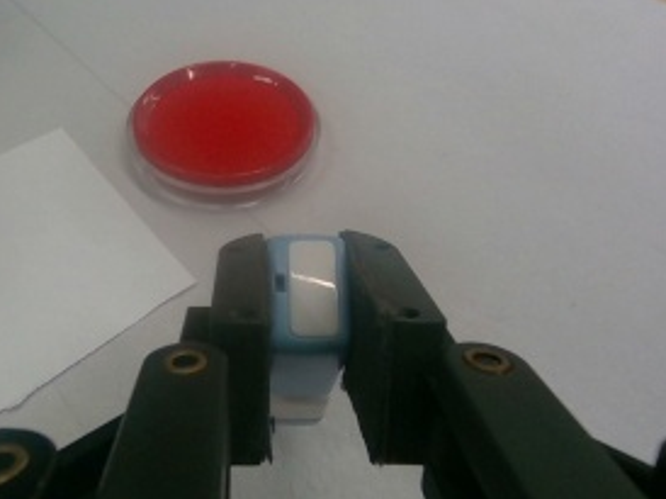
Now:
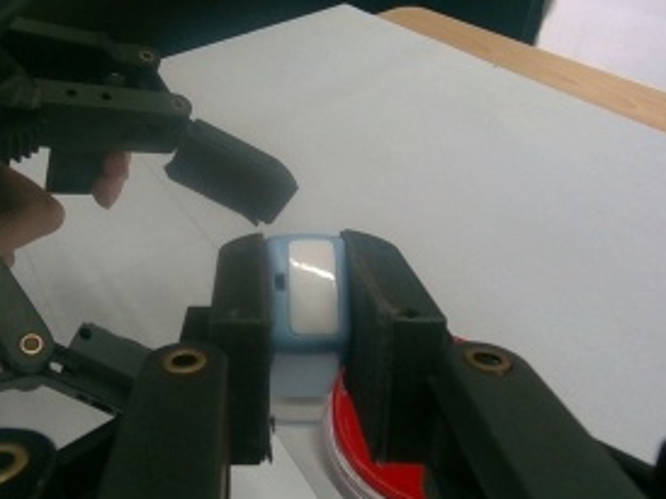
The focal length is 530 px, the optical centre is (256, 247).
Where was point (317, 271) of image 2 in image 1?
moved
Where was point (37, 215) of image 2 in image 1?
out of view
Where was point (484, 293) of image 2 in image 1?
[291, 45]
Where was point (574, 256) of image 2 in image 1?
[375, 16]
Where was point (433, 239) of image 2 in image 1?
[251, 7]
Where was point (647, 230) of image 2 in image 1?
out of view
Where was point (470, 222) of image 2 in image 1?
out of view
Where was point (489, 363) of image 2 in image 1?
on the gripper
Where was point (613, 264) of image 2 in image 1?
[406, 21]
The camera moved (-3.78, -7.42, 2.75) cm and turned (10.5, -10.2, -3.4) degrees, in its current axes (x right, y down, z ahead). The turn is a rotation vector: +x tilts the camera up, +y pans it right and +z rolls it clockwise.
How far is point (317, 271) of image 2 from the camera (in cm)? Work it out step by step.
In image 1: it moved, so can't triangulate
Depth by eye ≈ 9.0 cm
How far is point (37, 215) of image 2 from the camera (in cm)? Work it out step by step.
In image 1: out of view, so can't triangulate
Depth by eye ≈ 18.6 cm
